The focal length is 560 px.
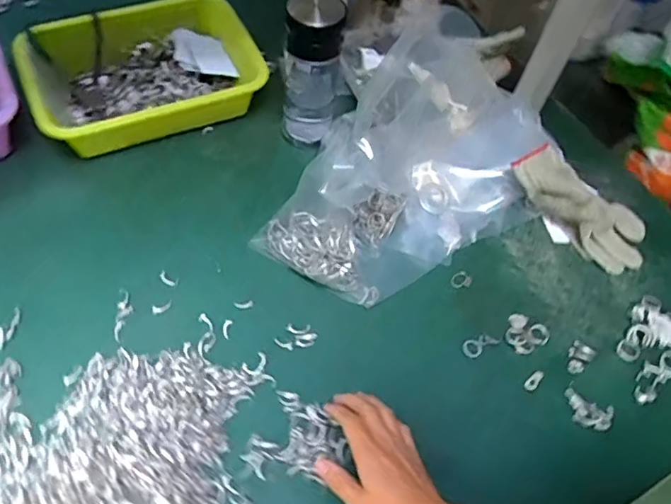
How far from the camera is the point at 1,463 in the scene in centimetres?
48.5

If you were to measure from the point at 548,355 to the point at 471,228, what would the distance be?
0.563ft

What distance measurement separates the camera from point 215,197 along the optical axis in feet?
2.267

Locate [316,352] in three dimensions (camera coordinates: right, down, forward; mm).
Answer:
(-20, 103, 573)

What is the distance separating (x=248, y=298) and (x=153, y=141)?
0.252 metres

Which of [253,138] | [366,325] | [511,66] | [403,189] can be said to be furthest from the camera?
[511,66]

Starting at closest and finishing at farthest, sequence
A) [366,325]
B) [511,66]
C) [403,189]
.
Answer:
[366,325], [403,189], [511,66]

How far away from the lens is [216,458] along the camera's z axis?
0.502 metres

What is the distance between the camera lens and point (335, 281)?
0.599 meters

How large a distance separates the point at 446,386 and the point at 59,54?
1.993ft

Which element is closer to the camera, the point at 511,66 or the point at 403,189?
the point at 403,189

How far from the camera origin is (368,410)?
49.5 cm

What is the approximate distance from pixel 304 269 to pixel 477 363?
207 millimetres

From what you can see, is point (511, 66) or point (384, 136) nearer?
point (384, 136)

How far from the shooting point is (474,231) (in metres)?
0.664

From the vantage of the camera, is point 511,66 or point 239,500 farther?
point 511,66

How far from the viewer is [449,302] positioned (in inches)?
24.28

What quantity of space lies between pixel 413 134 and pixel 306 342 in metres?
0.268

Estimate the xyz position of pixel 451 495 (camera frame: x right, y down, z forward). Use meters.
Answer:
(0.110, 0.231, 0.531)

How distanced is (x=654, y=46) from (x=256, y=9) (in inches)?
46.83

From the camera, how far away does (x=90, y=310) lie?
1.906 ft

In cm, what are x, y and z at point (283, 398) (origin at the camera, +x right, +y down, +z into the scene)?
(-5.0, 14.2, 54.2)

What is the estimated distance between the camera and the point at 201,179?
0.701 m
